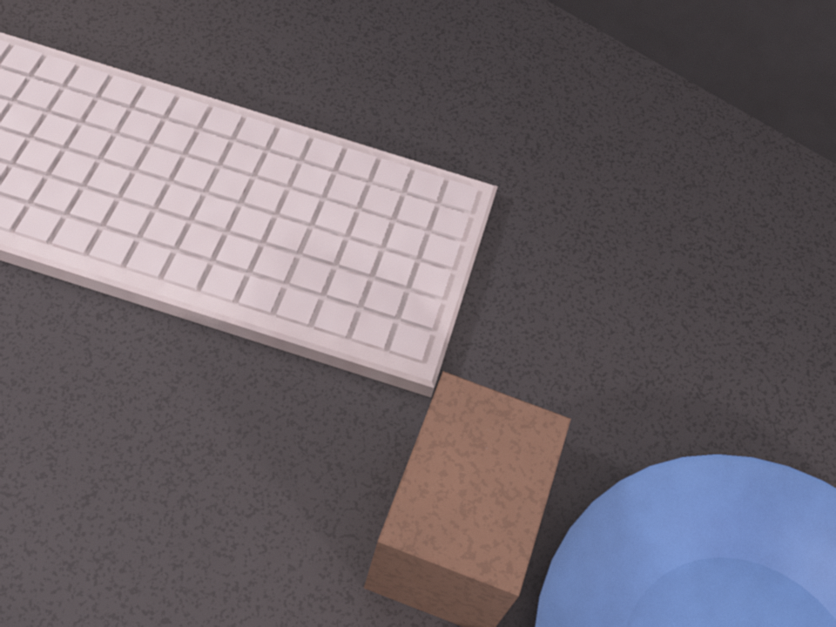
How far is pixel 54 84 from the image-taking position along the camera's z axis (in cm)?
54.7

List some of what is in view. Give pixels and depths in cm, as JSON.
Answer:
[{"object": "keyboard", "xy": [232, 216], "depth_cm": 51.9}]

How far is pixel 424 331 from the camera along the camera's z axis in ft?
1.623

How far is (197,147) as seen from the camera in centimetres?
53.5

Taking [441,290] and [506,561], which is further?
[441,290]

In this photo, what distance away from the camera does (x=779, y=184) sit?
0.599 meters

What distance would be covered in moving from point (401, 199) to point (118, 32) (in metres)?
0.201

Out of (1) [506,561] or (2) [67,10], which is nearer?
(1) [506,561]

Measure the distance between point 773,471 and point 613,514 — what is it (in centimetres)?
8.1

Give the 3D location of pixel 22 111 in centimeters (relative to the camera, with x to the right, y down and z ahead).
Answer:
(-20.6, -10.5, 53.2)

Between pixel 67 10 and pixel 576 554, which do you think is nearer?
pixel 576 554

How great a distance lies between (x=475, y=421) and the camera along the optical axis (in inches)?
16.61

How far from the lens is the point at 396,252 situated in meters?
0.520

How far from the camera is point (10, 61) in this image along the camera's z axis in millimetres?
548

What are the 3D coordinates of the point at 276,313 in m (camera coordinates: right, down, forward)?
(-0.068, 0.000, 0.489)

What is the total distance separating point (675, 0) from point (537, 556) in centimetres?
33.9

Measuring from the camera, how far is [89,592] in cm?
42.7

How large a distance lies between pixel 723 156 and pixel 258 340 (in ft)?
0.982
